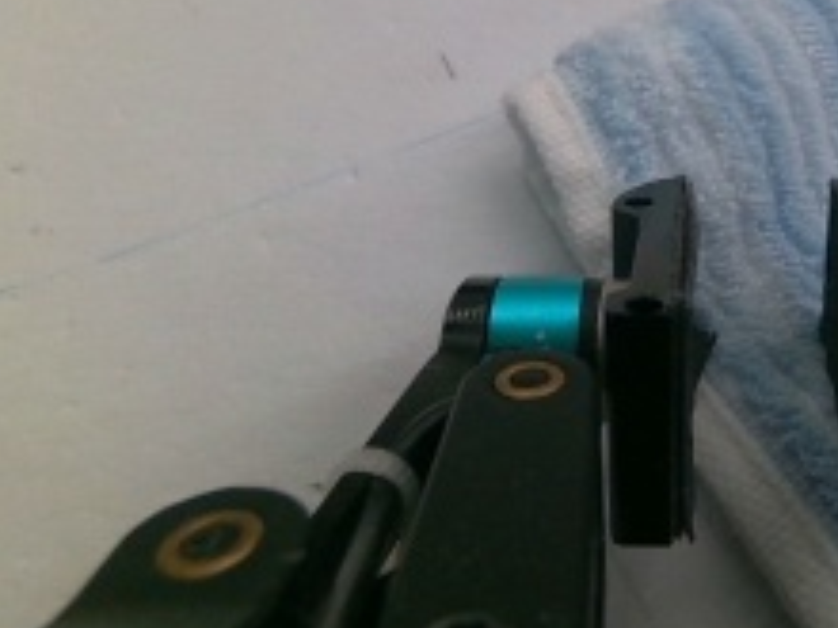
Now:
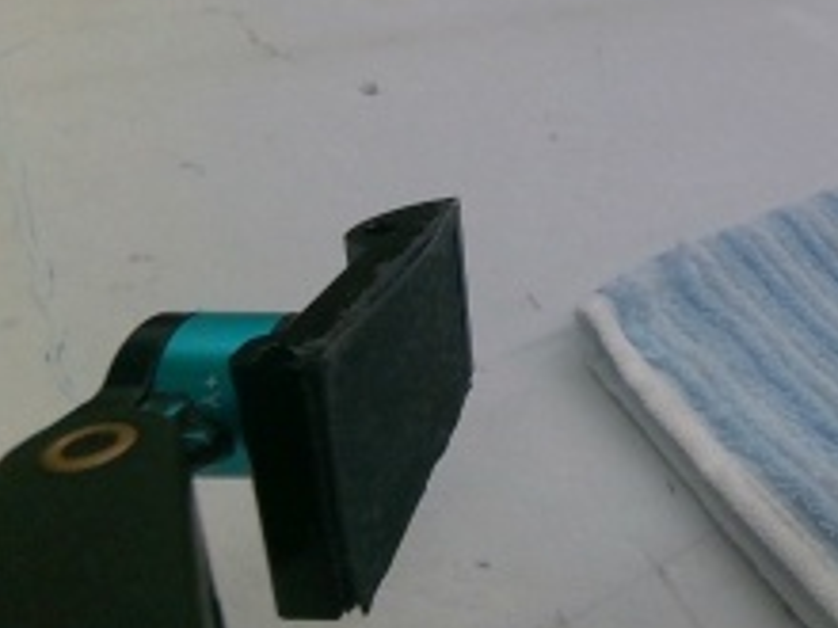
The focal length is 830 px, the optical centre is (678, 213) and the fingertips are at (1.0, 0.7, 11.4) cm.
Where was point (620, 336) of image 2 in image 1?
[578, 144]
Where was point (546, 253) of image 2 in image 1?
out of view
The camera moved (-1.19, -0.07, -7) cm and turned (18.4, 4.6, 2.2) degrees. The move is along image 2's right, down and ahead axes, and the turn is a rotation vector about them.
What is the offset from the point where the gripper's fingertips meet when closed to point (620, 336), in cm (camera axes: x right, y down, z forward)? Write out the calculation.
In image 1: (578, 144)
Lens distortion: small
With the camera's turn undone = (578, 144) rotated by (-18.4, -4.6, -2.2) degrees = (508, 421)
Parallax in x = 508 - 620 = -112 px
Pixels from centre = 508 - 678 = -170 px
Depth = (focal length × move right - pixels from centre × move ahead) / parallax = (830 × (-1.19) - (-170) × (-7)) / (-112) = (-987.7 - 1190) / (-112) = -2177.7 / (-112) = 19.4 cm
Right of the camera = (x - centre x) × depth / focal length = (620 - 678) × 19.4 / 830 = -1.4 cm
Down from the camera = (y - centre y) × depth / focal length = (336 - 213) × 19.4 / 830 = 2.9 cm
Offset = (right, down, depth) - fingertips = (-1.4, 2.9, 19.4) - (1.0, 0.7, 11.4) = (-2.4, 2.2, 8.0) cm
Between the fingers? no
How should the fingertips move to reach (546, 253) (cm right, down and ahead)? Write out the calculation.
In image 1: out of view, so can't triangulate
Depth ≈ 21.1 cm
Right of the camera = (x - centre x) × depth / focal length = (546 - 678) × 21.1 / 830 = -3.4 cm
Down from the camera = (y - centre y) × depth / focal length = (253 - 213) × 21.1 / 830 = 1.0 cm
Offset = (right, down, depth) - fingertips = (-3.4, 1.0, 21.1) - (1.0, 0.7, 11.4) = (-4.4, 0.3, 9.7) cm
Between the fingers? no
